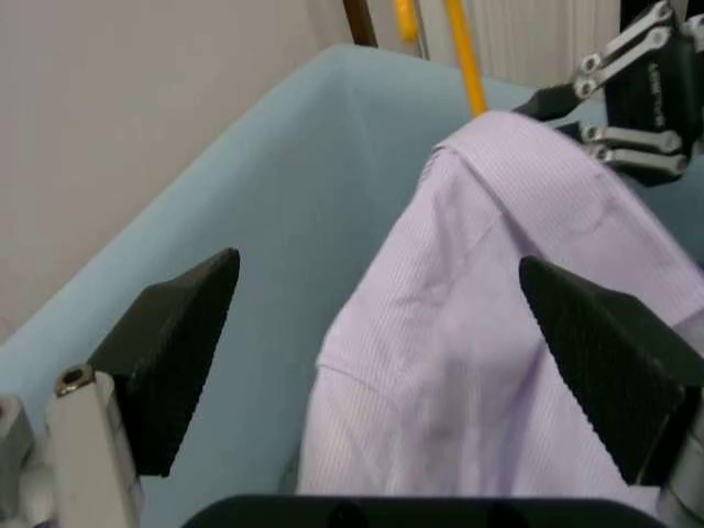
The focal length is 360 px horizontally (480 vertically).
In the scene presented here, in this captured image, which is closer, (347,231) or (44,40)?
(44,40)

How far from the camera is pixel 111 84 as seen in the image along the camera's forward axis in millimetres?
504

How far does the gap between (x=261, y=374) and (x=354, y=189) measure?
32.2 centimetres

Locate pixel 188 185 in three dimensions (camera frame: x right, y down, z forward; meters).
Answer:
(-0.233, -0.089, 0.519)

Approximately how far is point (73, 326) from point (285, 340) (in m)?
0.30

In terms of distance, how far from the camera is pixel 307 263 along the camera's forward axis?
642mm

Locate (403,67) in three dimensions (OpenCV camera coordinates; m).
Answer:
(0.100, -0.271, 0.646)

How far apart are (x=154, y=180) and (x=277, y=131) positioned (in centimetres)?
20.3

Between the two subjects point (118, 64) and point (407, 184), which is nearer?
point (118, 64)

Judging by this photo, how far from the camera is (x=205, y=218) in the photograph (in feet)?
1.68

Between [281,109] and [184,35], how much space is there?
17.7 centimetres

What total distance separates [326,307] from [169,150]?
0.34 metres

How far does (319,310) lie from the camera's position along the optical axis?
0.67 metres

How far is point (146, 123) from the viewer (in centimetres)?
54.5

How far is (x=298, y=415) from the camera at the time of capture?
66.2 cm

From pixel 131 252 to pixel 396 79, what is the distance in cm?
48.0

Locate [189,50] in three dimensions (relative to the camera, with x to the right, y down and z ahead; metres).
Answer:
(-0.264, -0.270, 0.589)

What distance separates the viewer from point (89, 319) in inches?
16.10

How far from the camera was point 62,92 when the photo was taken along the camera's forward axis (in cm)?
46.1

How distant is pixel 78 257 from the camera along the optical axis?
488 mm
